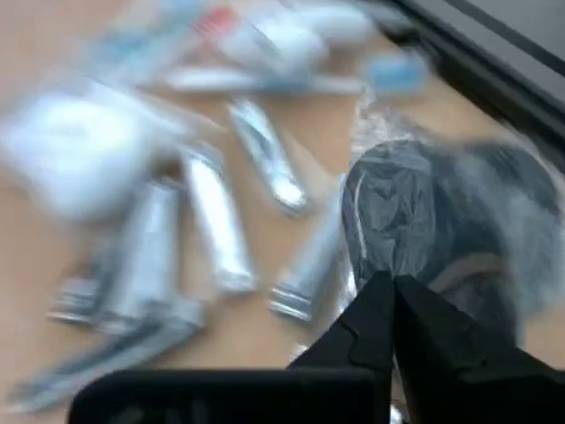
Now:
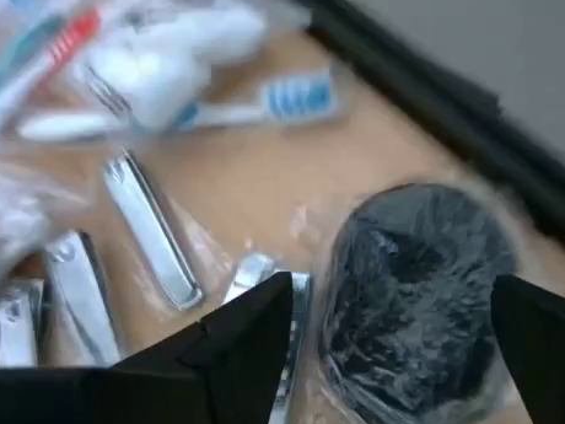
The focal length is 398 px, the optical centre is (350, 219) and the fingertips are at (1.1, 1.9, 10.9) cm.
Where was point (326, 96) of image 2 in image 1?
[414, 77]
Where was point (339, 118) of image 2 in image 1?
[420, 96]
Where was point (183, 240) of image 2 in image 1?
[294, 162]
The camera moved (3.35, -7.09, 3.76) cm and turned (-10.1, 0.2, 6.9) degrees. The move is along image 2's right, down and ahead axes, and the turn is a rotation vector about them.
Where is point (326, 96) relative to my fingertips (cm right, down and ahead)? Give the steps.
Match in image 1: (414, 77)
Lens distortion: small
Corrected for the turn = (414, 77) rotated by (10.1, -0.2, -6.9) degrees = (395, -16)
Shift in y = -16 - 96 = -112 px
Pixels from centre = -16 - 219 = -235 px
Depth = (focal length * move down - pixels from centre * move ahead) / shift = (398 * (-7.09) - (-235) * 3.76) / (-112) = (-2821.82 - (-883.6)) / (-112) = -1938.22 / (-112) = 17.3 cm
Right of the camera = (x - centre x) * depth / focal length = (326 - 350) * 17.3 / 398 = -1.0 cm
Down from the camera = (y - centre y) * depth / focal length = (96 - 219) * 17.3 / 398 = -5.3 cm
From the fingertips = (right, down, depth) - fingertips = (-1.0, -5.3, 17.3) - (1.1, 1.9, 10.9) = (-2.1, -7.2, 6.4) cm
Would closing now pinch that exact spot? no
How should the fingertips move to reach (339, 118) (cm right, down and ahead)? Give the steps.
Match in image 1: (420, 96)
Lens distortion: small
Corrected for the turn = (420, 96) rotated by (10.1, -0.2, -6.9) degrees = (403, 6)
Shift in y = 6 - 118 = -112 px
Pixels from centre = 6 - 219 = -213 px
Depth = (focal length * move down - pixels from centre * move ahead) / shift = (398 * (-7.09) - (-213) * 3.76) / (-112) = (-2821.82 - (-800.88)) / (-112) = -2020.94 / (-112) = 18.0 cm
Right of the camera = (x - centre x) * depth / focal length = (339 - 350) * 18.0 / 398 = -0.5 cm
Down from the camera = (y - centre y) * depth / focal length = (118 - 219) * 18.0 / 398 = -4.6 cm
From the fingertips = (right, down, depth) - fingertips = (-0.5, -4.6, 18.0) - (1.1, 1.9, 10.9) = (-1.6, -6.5, 7.1) cm
Would closing now pinch that exact spot? no
